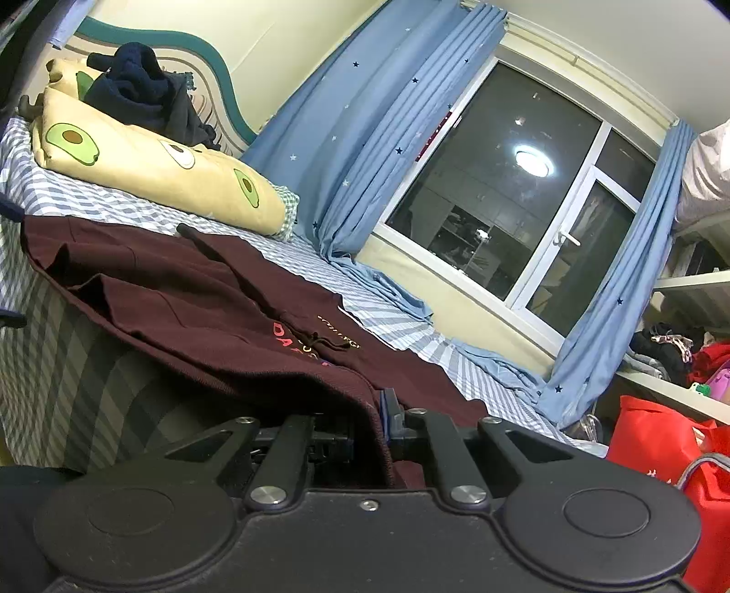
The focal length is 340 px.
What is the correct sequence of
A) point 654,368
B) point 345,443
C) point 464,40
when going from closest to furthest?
point 345,443
point 654,368
point 464,40

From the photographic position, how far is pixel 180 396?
0.643 feet

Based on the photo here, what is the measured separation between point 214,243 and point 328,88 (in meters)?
1.631

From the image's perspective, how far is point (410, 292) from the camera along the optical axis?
1.662m

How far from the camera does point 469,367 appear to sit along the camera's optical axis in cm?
115.4

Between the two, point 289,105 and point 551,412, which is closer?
point 551,412

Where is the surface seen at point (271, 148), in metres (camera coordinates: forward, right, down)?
(1.760, -0.564, -0.970)

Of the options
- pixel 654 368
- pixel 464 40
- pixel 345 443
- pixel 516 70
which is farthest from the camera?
pixel 516 70

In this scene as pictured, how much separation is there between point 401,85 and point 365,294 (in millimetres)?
1182

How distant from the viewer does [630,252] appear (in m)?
1.207

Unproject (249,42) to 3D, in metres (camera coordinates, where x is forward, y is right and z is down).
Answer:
(1.234, -0.603, -1.383)

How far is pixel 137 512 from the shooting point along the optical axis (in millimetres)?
43

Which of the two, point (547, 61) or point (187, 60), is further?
point (547, 61)

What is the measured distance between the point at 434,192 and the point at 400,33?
3.536ft

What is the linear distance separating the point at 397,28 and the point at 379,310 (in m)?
1.790

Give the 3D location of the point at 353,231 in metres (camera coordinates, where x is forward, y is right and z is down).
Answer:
(1.549, -0.072, -0.386)

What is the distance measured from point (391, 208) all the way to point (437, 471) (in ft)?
5.930

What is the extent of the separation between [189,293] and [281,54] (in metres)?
1.873

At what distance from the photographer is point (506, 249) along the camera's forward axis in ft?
5.465

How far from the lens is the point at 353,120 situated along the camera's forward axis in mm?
1592

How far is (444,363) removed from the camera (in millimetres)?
949

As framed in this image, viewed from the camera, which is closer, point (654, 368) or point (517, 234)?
point (654, 368)

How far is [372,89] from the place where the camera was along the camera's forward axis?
1559 millimetres
